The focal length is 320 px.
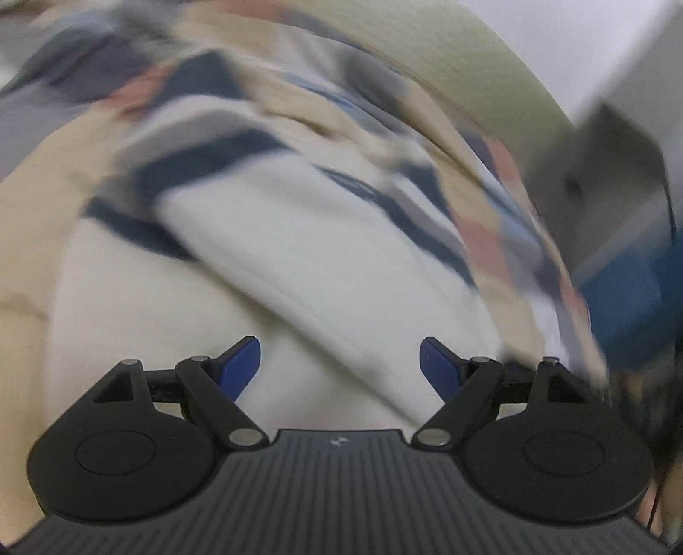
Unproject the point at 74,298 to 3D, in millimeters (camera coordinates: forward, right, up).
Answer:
(141, -162, -20)

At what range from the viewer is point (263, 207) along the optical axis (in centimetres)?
24.3

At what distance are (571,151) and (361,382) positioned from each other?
1.76 m

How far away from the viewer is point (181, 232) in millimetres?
210

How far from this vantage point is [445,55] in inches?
37.27

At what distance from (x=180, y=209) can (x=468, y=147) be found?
0.75m

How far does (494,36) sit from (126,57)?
121.1cm

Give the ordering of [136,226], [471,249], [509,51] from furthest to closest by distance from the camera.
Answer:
[509,51], [471,249], [136,226]

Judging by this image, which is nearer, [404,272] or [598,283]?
[404,272]

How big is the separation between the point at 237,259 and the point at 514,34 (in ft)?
4.74

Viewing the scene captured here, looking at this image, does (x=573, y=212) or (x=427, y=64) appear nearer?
(x=427, y=64)

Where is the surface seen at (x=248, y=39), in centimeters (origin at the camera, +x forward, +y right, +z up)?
(56.5, -21.4, 51.1)

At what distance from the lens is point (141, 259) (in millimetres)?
190

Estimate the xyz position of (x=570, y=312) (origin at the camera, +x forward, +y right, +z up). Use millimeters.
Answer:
(767, 675, -139)

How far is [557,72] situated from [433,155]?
107.9 centimetres

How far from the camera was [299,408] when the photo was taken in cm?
18.8

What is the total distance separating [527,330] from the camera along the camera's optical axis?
0.49 m

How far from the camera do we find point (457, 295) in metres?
0.35

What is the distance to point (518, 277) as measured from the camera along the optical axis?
68.1cm

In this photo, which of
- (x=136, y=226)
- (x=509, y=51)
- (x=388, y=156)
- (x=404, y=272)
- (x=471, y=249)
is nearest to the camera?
(x=136, y=226)

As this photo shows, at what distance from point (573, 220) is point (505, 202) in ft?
3.44

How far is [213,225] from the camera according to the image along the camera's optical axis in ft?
0.70

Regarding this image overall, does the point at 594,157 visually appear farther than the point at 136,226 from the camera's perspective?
Yes
